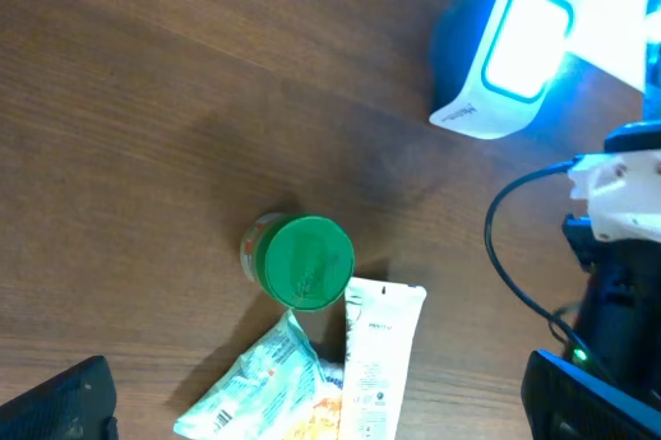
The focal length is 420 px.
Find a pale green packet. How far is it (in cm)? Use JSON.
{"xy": [262, 397], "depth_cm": 33.2}
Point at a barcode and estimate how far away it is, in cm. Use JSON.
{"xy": [222, 420], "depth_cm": 32.8}
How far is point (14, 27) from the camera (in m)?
0.29
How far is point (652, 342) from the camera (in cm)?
24.6
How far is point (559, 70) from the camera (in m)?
0.49
